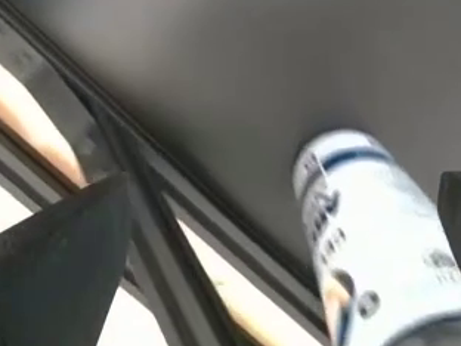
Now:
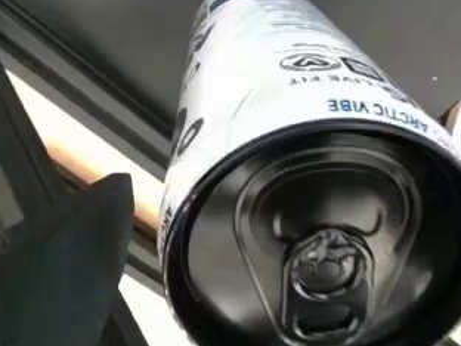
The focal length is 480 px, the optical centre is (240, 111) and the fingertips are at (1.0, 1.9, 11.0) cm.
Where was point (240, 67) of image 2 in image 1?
[393, 253]
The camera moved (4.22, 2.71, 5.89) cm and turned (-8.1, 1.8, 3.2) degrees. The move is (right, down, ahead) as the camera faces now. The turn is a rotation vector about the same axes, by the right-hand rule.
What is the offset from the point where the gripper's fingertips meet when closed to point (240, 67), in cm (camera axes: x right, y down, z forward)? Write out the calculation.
Match in image 1: (393, 253)
Lens distortion: small
Without the rotation = (393, 253) rotated by (8.1, -1.8, -3.2) degrees = (378, 173)
Disparity in x = 378 - 240 = 138 px
Pixels from centre = 378 - 240 = 138 px
Depth = (focal length · move right - pixels from centre · move ahead) / disparity = (480 · 4.22 - 138 · 5.89) / 138 = (2025.6 - 812.82) / 138 = 1212.78 / 138 = 8.8 cm
Right of the camera = (x - centre x) · depth / focal length = (240 - 240) · 8.8 / 480 = 0.0 cm
Down from the camera = (y - centre y) · depth / focal length = (67 - 111) · 8.8 / 480 = -0.8 cm
Offset = (right, down, depth) - fingertips = (0.0, -0.8, 8.8) - (1.0, 1.9, 11.0) = (-1.0, -2.7, -2.2) cm
Would the fingertips close on that exact spot? no
